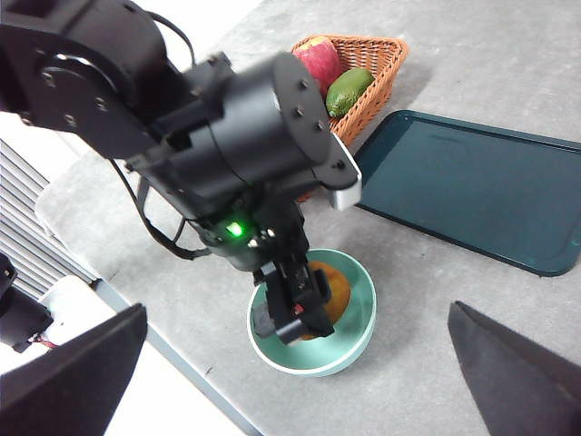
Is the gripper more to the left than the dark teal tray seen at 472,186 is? Yes
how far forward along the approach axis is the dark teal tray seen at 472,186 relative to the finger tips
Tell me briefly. Still 32.2 cm.
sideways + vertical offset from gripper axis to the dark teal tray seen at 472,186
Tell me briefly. Move 18.9 cm to the right and 5.9 cm down.
